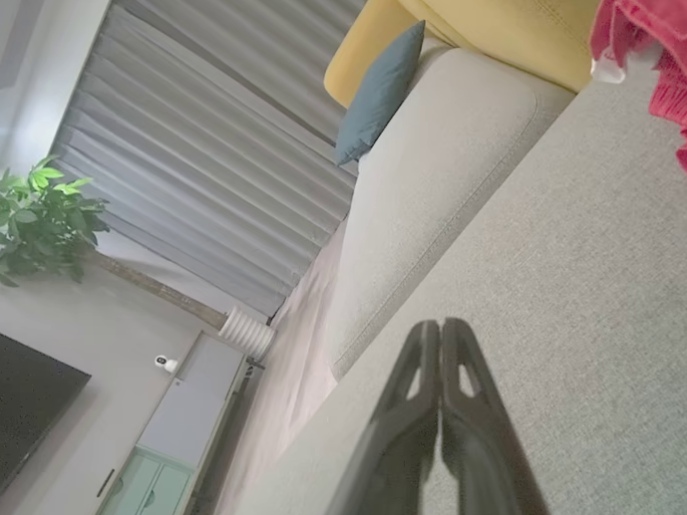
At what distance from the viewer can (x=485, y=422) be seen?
2.80 inches

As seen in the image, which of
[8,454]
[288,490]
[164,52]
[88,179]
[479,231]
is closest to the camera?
[479,231]

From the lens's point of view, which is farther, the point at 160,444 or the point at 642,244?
the point at 160,444

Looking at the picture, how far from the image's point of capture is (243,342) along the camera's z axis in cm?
370.8

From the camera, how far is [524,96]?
65.5 centimetres

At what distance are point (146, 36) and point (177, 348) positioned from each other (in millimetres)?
2164

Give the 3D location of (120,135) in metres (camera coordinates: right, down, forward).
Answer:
(-1.632, -0.895, 4.070)

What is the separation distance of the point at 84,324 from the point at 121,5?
2.15 m

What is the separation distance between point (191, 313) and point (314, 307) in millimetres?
1178

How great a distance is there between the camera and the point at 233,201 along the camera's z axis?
422.9cm

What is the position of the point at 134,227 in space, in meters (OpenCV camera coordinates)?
(-1.678, -0.231, 4.398)

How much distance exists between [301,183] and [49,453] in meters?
2.42

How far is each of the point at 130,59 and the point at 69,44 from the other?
14.06 inches

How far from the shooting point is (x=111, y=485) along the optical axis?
235.7cm

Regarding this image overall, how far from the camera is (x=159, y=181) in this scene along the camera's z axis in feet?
13.83

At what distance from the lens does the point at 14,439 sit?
2.55m

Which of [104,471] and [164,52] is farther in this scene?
[164,52]

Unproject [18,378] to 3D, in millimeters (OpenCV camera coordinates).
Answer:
(-1681, 639, 2825)

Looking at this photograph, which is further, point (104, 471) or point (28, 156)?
point (28, 156)

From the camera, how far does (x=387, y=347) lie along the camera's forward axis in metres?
0.47

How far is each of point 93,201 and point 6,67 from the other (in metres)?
0.95

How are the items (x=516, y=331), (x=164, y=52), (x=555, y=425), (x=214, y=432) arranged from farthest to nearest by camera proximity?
(x=164, y=52)
(x=214, y=432)
(x=516, y=331)
(x=555, y=425)

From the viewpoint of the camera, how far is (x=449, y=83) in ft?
3.60
